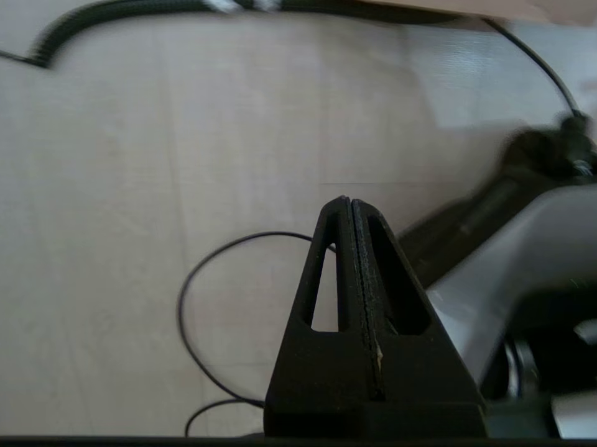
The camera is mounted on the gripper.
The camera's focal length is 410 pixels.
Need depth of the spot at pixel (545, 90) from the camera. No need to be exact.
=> 0.54 m
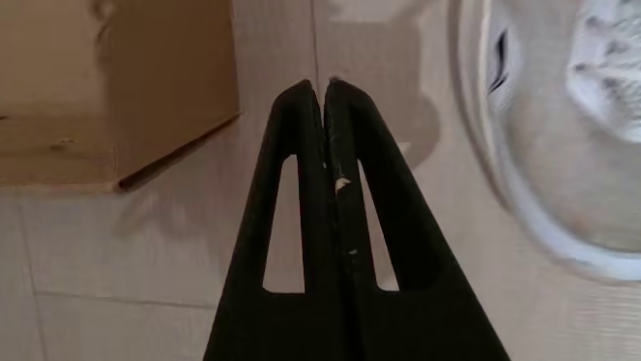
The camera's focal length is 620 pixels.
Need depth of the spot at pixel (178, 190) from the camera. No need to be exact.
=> 0.37 m
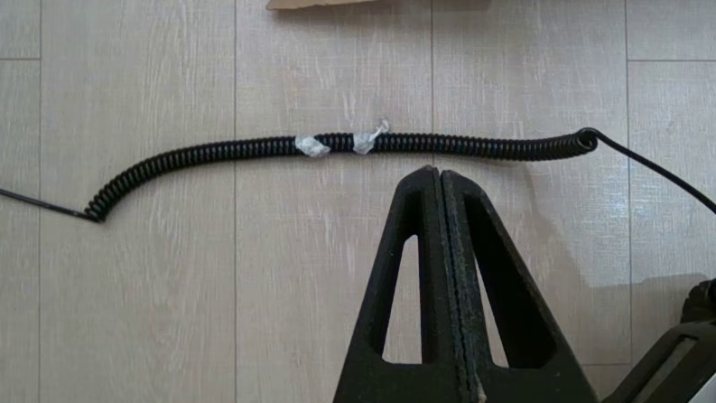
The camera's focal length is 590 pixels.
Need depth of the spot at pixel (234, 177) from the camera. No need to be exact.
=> 0.62 m
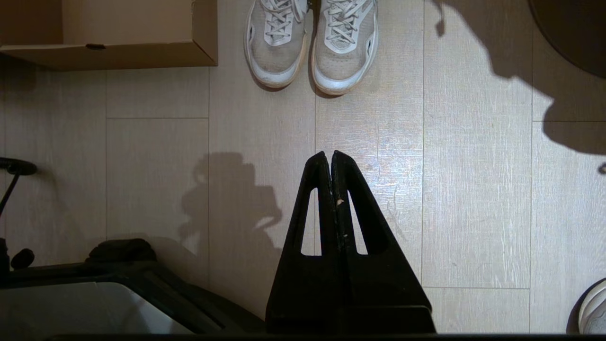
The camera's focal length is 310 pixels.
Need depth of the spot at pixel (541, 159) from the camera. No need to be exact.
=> 0.57 m
